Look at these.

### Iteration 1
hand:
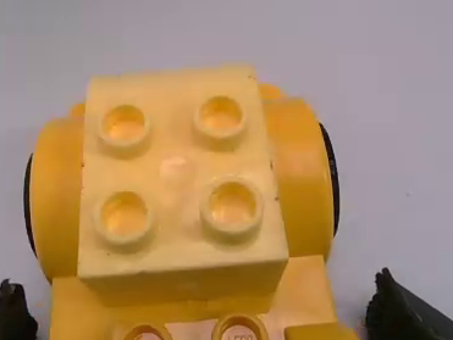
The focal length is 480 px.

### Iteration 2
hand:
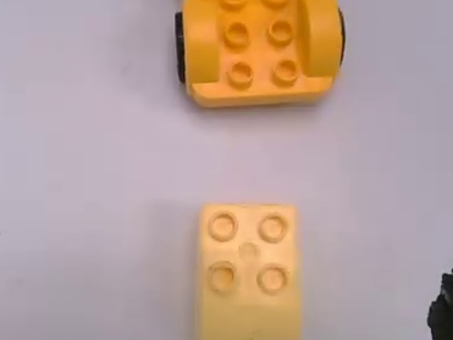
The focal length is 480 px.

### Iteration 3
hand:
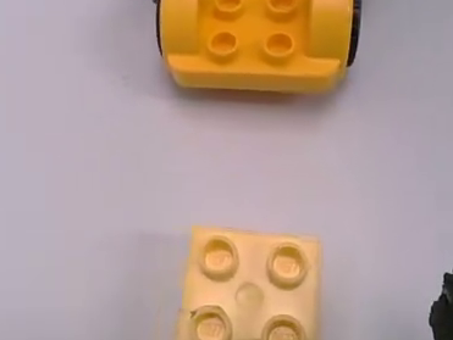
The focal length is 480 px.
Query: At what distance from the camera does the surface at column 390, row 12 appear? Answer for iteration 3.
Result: It's about 17.0 centimetres away.
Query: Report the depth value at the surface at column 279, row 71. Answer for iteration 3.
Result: 13.8 centimetres from the camera.
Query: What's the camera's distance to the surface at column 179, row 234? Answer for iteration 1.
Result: I'd estimate 7.4 centimetres.
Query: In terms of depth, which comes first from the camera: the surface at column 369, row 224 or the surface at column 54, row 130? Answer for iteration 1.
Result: The surface at column 54, row 130, it seems.
